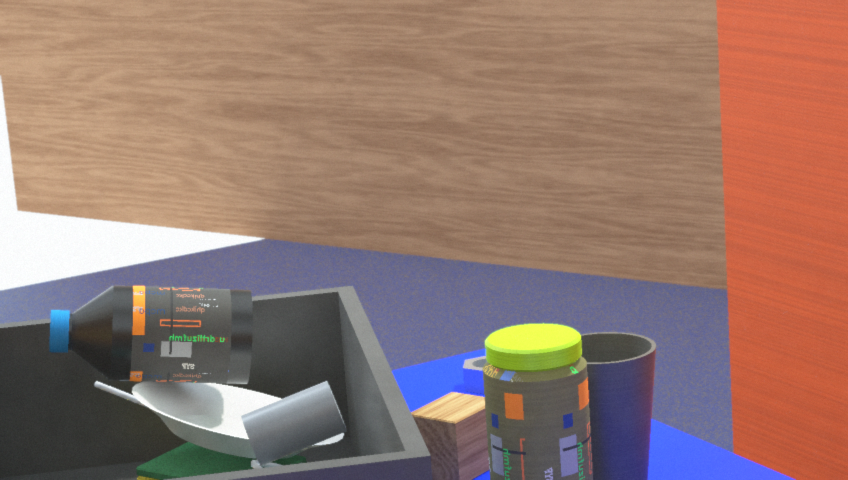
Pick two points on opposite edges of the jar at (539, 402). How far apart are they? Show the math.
Actual span ≈ 6.7 cm
Endpoints: (485, 406), (588, 400)
Apparent span = sqrt((588 - 485)^2 + (406 - 400)^2) = 103 px
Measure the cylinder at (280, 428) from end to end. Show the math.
Actual span ≈ 6.0 cm
Endpoints: (250, 441), (336, 406)
Apparent span = sqrt((336 - 250)^2 + (441 - 406)^2) = 93 px
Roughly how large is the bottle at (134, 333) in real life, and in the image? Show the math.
Actual span ≈ 14.1 cm
Endpoints: (50, 331), (251, 337)
Apparent span = sqrt((251 - 50)^2 + (337 - 331)^2) = 201 px
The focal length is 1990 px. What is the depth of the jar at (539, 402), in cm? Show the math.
Depth = focal length * actual span / apparent span = 1990 * 6.7 / 103 = 129.4 cm
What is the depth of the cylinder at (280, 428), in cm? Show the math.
Depth = focal length * actual span / apparent span = 1990 * 6.0 / 93 = 128.4 cm
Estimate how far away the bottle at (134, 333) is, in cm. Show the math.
Depth = focal length * actual span / apparent span = 1990 * 14.1 / 201 = 139.6 cm
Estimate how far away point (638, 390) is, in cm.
135.1
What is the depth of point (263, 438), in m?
1.293
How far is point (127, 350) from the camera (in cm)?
139.3
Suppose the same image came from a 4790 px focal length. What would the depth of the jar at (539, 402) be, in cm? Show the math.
Depth = focal length * actual span / apparent span = 4790 * 6.7 / 103 = 311.6 cm
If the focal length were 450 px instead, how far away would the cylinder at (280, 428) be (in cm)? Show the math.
Depth = focal length * actual span / apparent span = 450 * 6.0 / 93 = 29.0 cm
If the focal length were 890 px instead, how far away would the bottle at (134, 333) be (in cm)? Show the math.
Depth = focal length * actual span / apparent span = 890 * 14.1 / 201 = 62.4 cm
